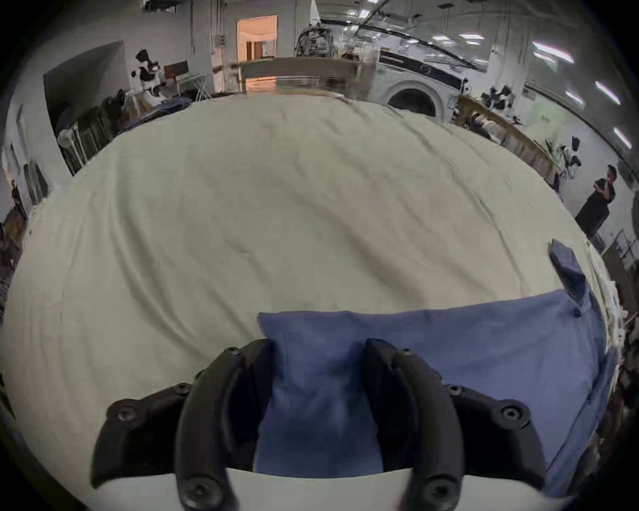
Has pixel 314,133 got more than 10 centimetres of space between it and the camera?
yep
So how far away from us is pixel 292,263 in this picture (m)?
0.125
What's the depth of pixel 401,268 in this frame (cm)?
12.9
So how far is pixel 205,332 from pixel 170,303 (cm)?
3.4
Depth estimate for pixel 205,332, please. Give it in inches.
3.6
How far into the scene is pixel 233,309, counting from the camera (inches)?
4.0
